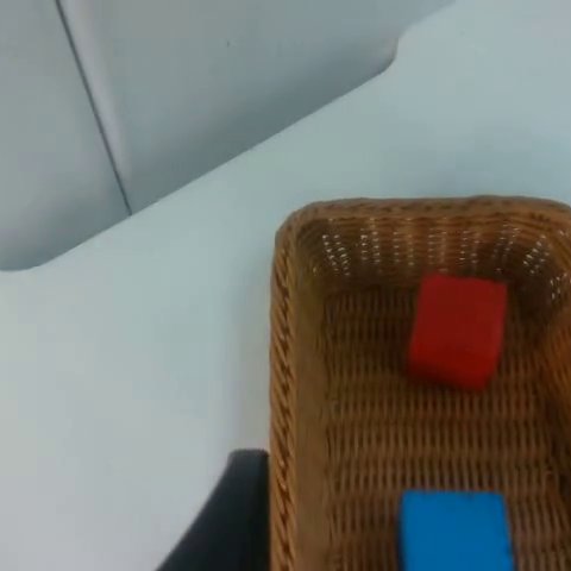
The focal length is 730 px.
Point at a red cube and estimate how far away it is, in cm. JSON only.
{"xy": [453, 350], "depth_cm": 40.8}
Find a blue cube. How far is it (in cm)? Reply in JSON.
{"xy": [451, 529], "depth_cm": 35.3}
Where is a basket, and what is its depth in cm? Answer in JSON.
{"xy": [548, 439], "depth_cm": 43.0}
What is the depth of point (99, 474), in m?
0.44
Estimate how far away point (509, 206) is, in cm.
45.3
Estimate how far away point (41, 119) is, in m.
0.47
